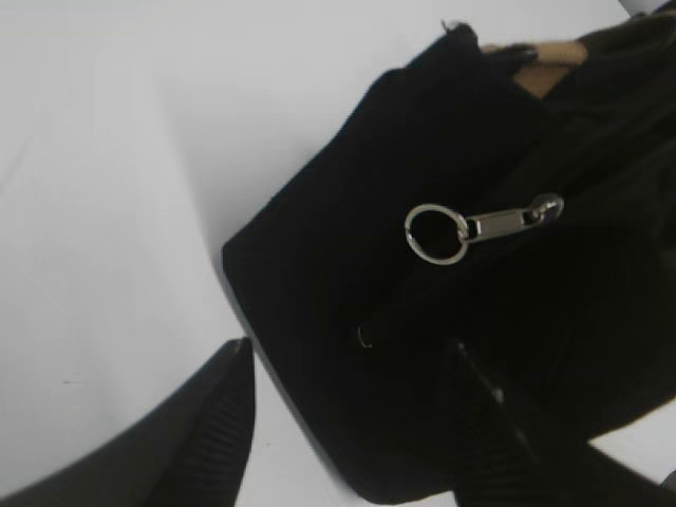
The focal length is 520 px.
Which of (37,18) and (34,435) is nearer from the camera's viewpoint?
(34,435)

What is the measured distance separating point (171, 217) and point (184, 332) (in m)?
0.053

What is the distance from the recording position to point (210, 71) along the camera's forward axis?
0.919 ft

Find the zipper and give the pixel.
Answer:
(496, 222)

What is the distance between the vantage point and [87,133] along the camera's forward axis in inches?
9.27

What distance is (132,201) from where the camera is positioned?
23.1 cm

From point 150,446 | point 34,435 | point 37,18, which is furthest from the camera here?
point 37,18

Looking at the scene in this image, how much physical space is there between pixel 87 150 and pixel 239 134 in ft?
0.244

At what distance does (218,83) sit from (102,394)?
167mm

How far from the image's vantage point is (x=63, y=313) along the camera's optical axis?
201mm

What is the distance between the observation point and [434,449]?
0.689 feet

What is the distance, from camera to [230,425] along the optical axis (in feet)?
0.313

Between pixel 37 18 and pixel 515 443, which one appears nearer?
pixel 515 443

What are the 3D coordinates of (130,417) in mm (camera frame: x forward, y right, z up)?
(196, -79, -67)

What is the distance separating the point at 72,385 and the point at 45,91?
5.22 inches

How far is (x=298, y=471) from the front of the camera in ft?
0.722

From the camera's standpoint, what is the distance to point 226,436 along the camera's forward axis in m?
0.093

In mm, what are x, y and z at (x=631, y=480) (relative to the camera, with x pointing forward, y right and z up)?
(69, 38, -32)
